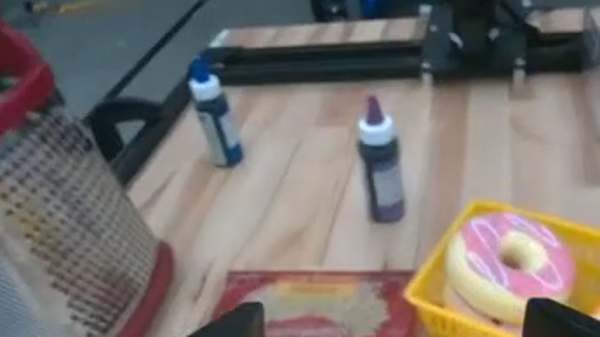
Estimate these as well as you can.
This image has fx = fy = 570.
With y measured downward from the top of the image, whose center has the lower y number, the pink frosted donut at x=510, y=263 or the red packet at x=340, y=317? the pink frosted donut
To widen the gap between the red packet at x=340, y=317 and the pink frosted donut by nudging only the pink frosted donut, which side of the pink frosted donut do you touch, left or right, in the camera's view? left
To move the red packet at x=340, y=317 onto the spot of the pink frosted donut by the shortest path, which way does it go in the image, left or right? right
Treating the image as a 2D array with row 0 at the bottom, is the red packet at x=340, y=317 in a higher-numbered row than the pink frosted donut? no
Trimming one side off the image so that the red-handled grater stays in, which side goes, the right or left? right
